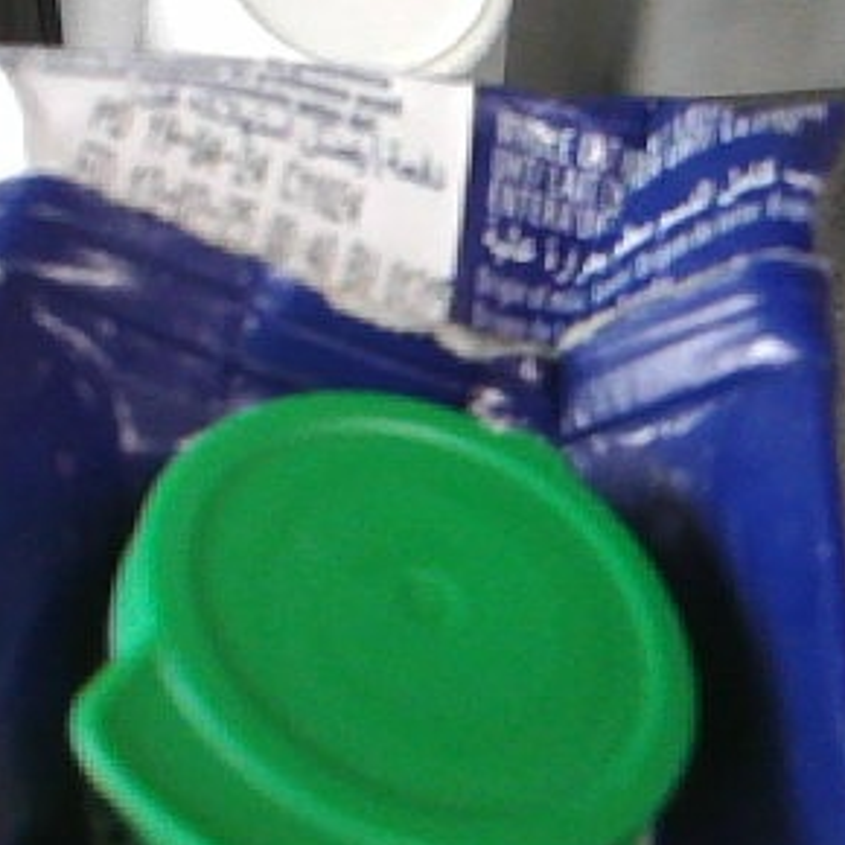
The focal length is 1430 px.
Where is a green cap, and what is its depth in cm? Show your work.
Pixel: (388, 715)
Edge pixels: (113, 607), (670, 789)
Apparent span = sqrt((670 - 113)**2 + (789 - 607)**2) = 586 px
Physical span ~ 3.1 cm
Distance from the camera = focal length * physical span / apparent span = 1430 * 3.1 / 586 = 7.6 cm
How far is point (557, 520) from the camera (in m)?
0.084
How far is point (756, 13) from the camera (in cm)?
59.5
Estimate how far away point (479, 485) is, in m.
0.085
